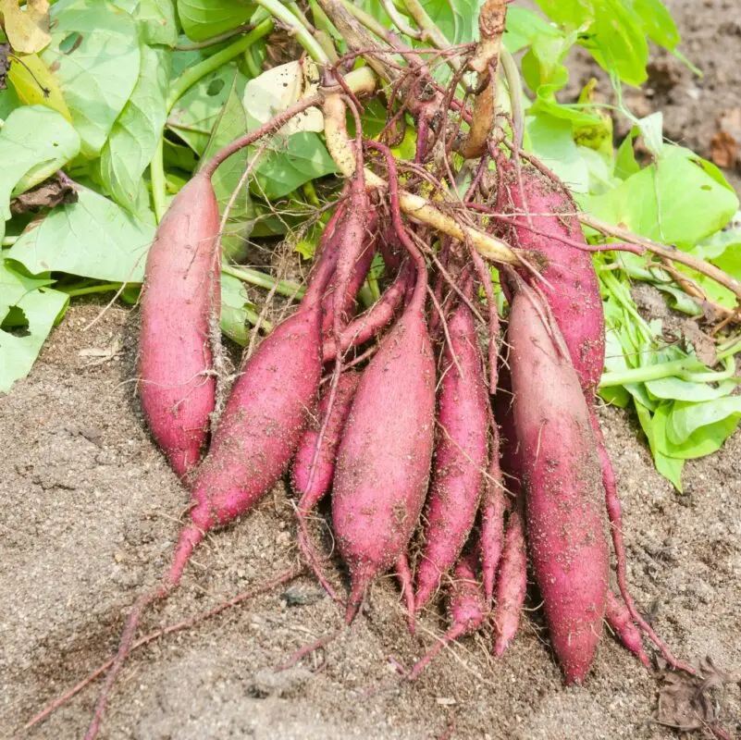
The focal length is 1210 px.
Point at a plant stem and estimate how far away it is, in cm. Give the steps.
Location: (216, 62)
Edges: (166, 102), (287, 11)
Span in pixels = √((287 - 166)² + (102 - 11)²) = 151 px
Real span ≈ 9.1 cm
Depth = focal length × real span / span in pixels = 1210 × 9.1 / 151 = 72.9 cm
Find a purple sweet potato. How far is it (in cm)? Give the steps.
Location: (246, 444)
Edges: (91, 736), (327, 274)
Span in pixels = √((327 - 91)² + (736 - 274)²) = 519 px
Real span ≈ 26.1 cm
Depth = focal length × real span / span in pixels = 1210 × 26.1 / 519 = 60.8 cm
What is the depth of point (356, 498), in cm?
58.0
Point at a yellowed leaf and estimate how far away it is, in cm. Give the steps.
Location: (36, 84)
Edges: (12, 59), (71, 121)
Span in pixels = √((71 - 12)² + (121 - 59)²) = 86 px
Real span ≈ 4.8 cm
Depth = focal length × real span / span in pixels = 1210 × 4.8 / 86 = 67.5 cm
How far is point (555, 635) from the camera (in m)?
0.591
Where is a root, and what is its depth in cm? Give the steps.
Location: (162, 633)
Edges: (23, 727), (301, 566)
Span in pixels = √((301 - 23)² + (727 - 566)²) = 321 px
Real span ≈ 14.8 cm
Depth = focal length × real span / span in pixels = 1210 × 14.8 / 321 = 55.8 cm
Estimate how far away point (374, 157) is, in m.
0.655
